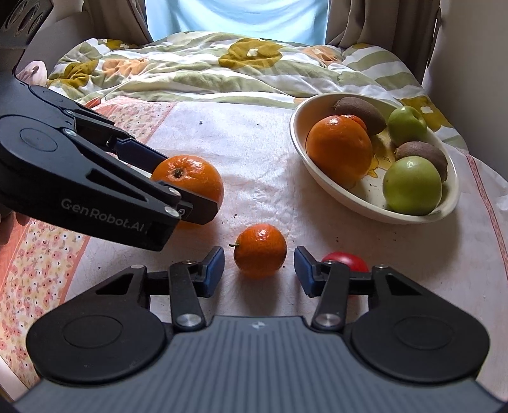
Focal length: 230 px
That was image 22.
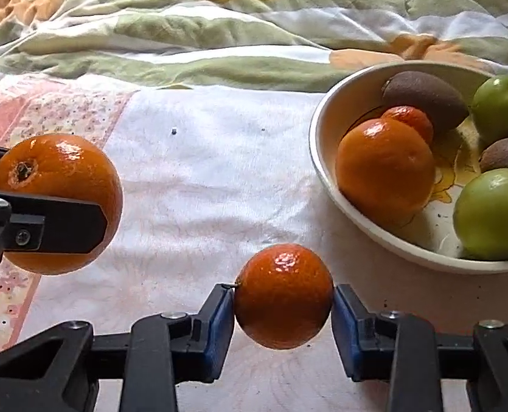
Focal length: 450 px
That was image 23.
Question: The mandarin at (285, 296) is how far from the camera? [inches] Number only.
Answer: 5.2

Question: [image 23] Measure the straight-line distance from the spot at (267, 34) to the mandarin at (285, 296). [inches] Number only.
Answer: 28.6

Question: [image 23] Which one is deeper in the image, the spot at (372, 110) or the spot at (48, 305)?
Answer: spot at (372, 110)

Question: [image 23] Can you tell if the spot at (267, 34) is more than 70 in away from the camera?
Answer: No.

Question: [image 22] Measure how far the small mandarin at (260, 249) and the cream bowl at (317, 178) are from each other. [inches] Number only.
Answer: 3.5

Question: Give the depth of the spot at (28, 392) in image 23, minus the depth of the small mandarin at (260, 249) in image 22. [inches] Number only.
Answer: -2.7

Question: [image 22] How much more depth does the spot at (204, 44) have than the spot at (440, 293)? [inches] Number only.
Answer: 30.7

